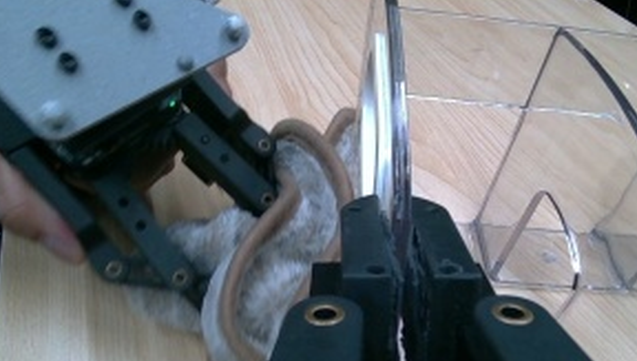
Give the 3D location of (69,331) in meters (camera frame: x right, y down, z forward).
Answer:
(-0.111, 0.068, 0.220)

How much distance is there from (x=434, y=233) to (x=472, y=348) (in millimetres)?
25

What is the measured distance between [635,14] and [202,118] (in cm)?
157.9

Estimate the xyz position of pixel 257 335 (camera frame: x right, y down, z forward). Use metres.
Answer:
(-0.021, 0.055, 0.170)

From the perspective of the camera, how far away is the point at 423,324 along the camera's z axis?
78mm

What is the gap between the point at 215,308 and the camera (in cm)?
16.3

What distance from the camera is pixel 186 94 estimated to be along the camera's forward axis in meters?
0.192

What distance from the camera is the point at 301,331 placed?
0.066 meters

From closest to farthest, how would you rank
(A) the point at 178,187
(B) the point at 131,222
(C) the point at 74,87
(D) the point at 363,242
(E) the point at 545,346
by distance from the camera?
(E) the point at 545,346 → (D) the point at 363,242 → (C) the point at 74,87 → (B) the point at 131,222 → (A) the point at 178,187

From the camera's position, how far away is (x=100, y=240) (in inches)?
6.88

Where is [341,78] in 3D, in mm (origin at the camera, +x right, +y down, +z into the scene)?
(20, -81, 390)

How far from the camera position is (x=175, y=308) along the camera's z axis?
0.200 m

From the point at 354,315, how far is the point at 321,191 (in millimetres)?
123

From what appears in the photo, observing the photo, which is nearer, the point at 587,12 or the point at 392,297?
the point at 392,297

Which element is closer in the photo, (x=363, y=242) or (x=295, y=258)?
(x=363, y=242)

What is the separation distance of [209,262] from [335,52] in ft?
0.916

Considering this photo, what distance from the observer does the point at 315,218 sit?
185mm

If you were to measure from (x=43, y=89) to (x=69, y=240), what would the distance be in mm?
72

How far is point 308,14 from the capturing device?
0.470 metres

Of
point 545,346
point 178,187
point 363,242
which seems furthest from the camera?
point 178,187

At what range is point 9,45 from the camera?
0.412 ft

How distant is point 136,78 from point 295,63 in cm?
26.9

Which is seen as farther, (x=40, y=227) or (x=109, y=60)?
(x=40, y=227)
